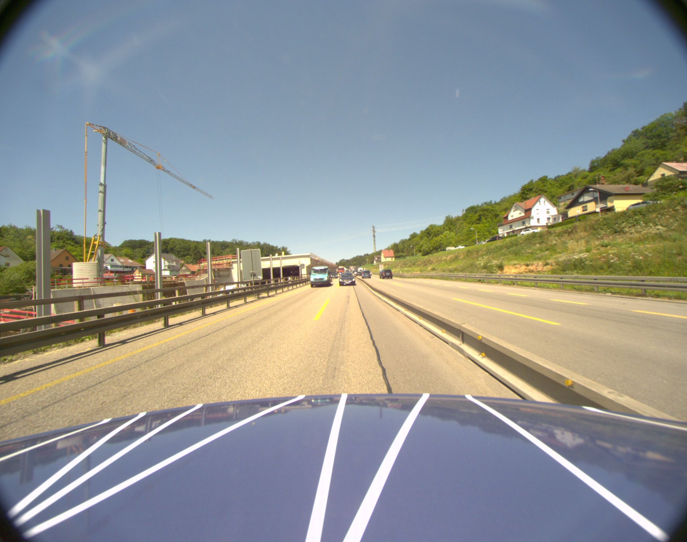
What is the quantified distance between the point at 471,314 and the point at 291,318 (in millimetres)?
6533

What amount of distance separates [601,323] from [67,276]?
120 metres

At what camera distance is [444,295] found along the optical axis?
48.8ft

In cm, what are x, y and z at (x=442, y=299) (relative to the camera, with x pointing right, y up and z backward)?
(526, -138, -1301)

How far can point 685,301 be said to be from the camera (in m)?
9.33

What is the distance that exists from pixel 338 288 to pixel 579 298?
56.2ft

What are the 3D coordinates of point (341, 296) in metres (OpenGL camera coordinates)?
(-0.22, -1.51, -16.11)

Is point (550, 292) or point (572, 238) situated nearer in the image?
point (550, 292)

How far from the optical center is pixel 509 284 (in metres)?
19.8

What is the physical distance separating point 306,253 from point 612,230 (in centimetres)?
5057

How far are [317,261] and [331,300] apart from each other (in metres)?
54.9

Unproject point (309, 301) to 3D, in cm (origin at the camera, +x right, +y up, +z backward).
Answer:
(-212, -161, -1426)

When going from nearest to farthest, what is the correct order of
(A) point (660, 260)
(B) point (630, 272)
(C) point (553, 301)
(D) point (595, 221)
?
(C) point (553, 301), (A) point (660, 260), (B) point (630, 272), (D) point (595, 221)

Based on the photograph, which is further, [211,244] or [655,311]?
[211,244]

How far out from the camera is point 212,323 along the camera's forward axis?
28.3ft

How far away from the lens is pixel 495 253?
4588cm

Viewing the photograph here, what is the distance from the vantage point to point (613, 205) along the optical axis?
5085 centimetres

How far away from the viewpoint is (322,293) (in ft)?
62.0

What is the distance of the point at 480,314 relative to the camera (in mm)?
8455

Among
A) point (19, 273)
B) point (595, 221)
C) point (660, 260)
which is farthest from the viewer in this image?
point (19, 273)

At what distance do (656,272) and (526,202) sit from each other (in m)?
75.3

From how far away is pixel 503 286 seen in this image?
19.3m

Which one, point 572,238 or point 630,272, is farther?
point 572,238
